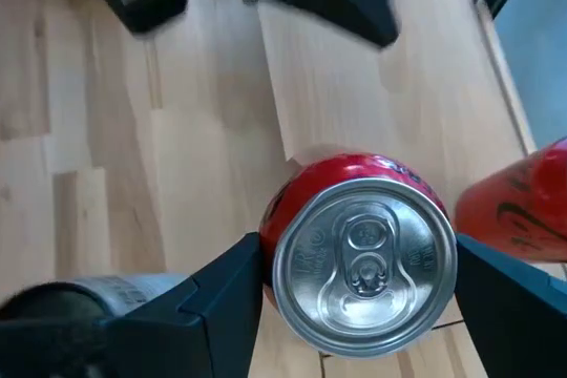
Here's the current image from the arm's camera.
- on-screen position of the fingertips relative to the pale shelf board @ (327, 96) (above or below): below
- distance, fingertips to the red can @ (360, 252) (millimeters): 17
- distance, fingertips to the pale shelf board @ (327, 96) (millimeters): 202
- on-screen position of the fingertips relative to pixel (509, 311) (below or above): above
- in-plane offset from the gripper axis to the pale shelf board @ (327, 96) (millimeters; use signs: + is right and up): [-16, 29]
